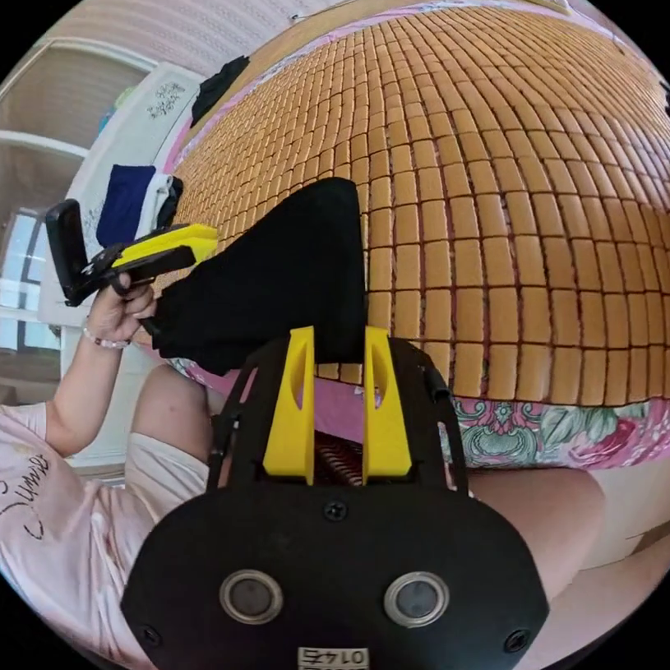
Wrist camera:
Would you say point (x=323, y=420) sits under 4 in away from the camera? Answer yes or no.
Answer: No
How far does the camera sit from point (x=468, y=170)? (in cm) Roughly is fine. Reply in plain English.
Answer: Point (x=468, y=170) is at a depth of 14 cm.
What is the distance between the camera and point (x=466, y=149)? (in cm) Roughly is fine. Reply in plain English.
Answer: From the lens, point (x=466, y=149) is about 14 cm away.
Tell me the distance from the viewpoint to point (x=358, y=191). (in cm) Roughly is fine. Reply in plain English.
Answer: From where the picture was taken, point (x=358, y=191) is about 20 cm away.
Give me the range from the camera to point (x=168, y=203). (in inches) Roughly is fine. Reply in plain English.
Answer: Point (x=168, y=203) sits 22 in from the camera.
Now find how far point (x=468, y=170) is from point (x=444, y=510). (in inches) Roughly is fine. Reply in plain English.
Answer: The distance separating point (x=444, y=510) and point (x=468, y=170) is roughly 8 in.
